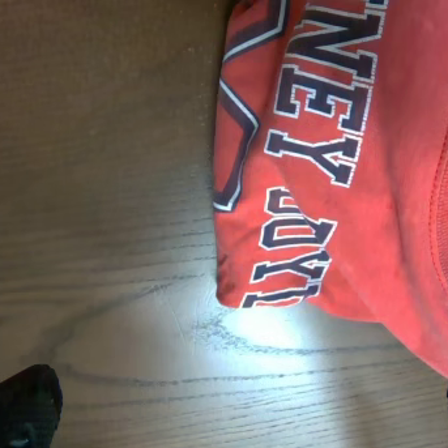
the red fabric @ (429, 256) side relative to gripper (left/right):
right
TCP to the red fabric @ (429, 256) along tool axis (mm):
94
